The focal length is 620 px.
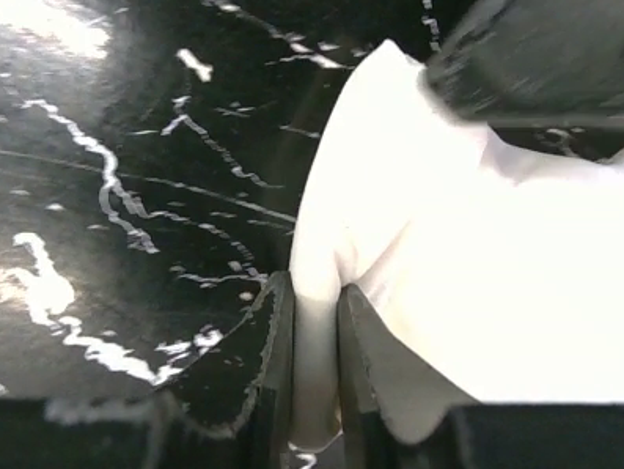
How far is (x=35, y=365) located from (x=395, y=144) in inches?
3.96

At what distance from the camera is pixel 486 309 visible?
158 millimetres

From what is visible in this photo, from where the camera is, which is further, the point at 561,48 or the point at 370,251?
the point at 370,251

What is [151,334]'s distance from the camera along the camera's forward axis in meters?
0.15

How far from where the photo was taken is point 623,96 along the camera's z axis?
9.1 cm

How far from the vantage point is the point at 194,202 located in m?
0.14

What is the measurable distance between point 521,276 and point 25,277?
12.0 centimetres

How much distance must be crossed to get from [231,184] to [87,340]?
0.05m

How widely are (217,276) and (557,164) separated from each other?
8.9 cm

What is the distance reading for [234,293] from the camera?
0.510 ft

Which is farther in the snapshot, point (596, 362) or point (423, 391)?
point (596, 362)

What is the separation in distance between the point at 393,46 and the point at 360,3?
1.2 centimetres

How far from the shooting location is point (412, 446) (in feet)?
0.14

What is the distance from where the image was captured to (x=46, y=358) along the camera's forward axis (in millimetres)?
150

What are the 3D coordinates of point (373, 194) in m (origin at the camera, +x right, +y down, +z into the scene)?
(0.014, -0.009, 0.136)

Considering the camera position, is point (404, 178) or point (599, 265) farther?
point (599, 265)

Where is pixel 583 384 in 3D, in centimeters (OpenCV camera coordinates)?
(7.9, 4.4, 17.9)

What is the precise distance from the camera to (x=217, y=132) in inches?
5.55

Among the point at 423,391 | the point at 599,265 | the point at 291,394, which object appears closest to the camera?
the point at 423,391

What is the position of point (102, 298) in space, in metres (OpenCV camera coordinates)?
(-0.050, 0.015, 0.148)

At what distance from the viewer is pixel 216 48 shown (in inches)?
5.30

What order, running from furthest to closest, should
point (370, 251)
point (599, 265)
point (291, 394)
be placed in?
point (599, 265), point (370, 251), point (291, 394)
